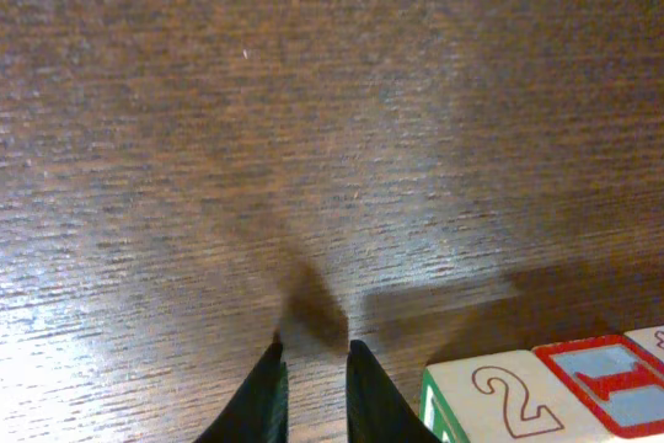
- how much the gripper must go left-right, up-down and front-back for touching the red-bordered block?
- 8 cm right, 1 cm down and 1 cm back in the gripper frame.
